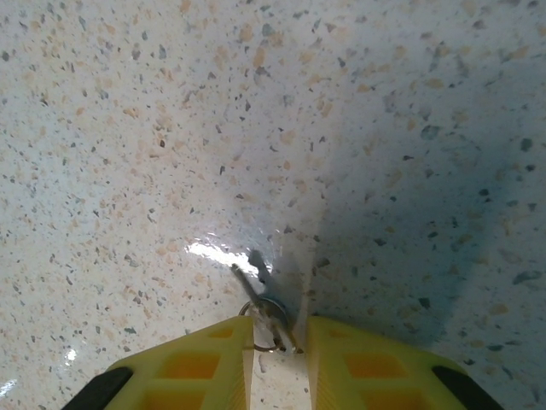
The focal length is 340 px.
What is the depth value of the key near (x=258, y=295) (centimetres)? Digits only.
9.8

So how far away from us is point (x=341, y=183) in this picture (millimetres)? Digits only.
82

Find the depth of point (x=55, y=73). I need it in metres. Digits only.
0.113

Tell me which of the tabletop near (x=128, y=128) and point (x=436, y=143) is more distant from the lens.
tabletop near (x=128, y=128)

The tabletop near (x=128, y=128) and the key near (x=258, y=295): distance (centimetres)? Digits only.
6.6

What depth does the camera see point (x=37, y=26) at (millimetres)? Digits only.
112

